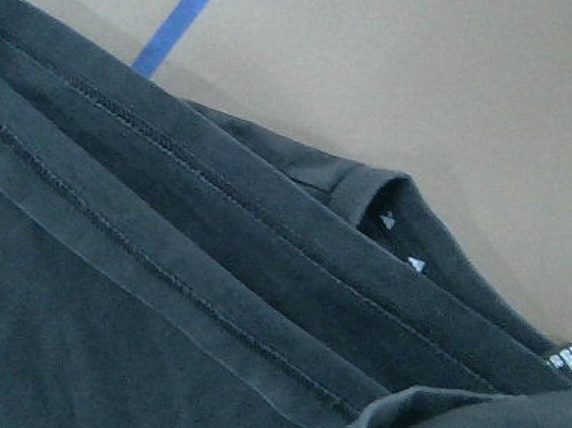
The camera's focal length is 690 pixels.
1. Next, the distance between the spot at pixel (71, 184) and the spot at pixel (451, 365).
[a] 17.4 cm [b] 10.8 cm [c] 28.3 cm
a
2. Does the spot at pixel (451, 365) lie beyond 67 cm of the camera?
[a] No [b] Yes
a
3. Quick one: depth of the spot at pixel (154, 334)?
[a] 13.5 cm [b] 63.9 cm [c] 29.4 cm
c
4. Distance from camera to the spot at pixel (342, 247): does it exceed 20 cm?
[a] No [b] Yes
b
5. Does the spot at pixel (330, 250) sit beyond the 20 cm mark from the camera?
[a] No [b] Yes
b
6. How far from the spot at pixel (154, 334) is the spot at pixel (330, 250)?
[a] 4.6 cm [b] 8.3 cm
b
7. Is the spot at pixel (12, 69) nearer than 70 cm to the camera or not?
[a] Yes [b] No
a
